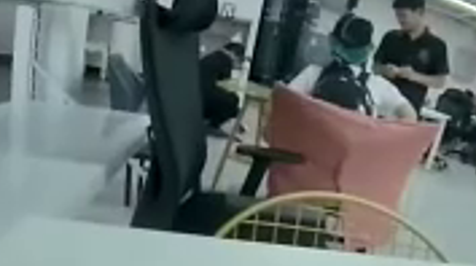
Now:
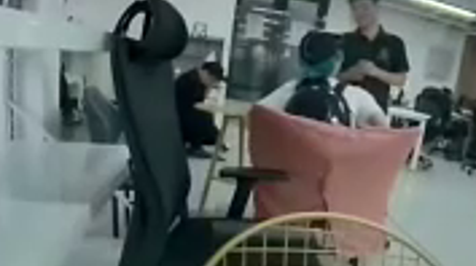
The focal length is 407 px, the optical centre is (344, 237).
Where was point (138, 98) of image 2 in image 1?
[163, 64]
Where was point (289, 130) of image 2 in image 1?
[309, 113]
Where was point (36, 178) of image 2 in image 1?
[53, 138]
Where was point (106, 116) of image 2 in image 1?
[128, 85]
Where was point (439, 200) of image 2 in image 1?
[451, 201]
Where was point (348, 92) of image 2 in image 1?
[373, 83]
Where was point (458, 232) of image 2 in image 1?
[467, 235]
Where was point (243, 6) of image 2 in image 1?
out of view
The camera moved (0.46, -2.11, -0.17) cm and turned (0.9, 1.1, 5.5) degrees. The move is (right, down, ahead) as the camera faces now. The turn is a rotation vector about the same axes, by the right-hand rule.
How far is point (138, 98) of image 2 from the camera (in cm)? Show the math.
In image 1: (163, 64)
Lens distortion: too large to triangulate
Depth ≈ 83.1 cm
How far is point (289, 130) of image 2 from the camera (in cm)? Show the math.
In image 1: (309, 113)
Lens distortion: small
Corrected for the turn = (309, 113) rotated by (-0.9, -1.1, -5.5) degrees = (290, 124)
Parallax in y = 124 − 130 = -6 px, too small to triangulate
Depth ≈ 134.6 cm
